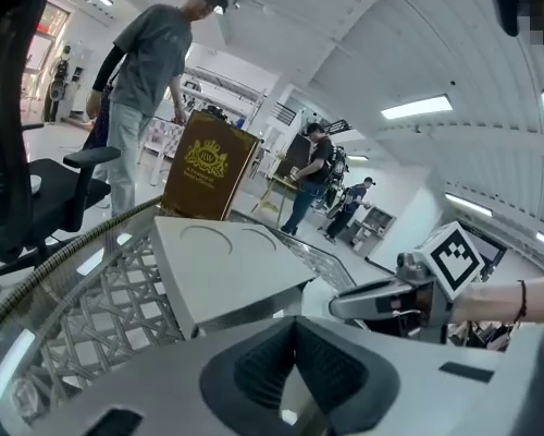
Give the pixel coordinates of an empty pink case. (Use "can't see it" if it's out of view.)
can't see it
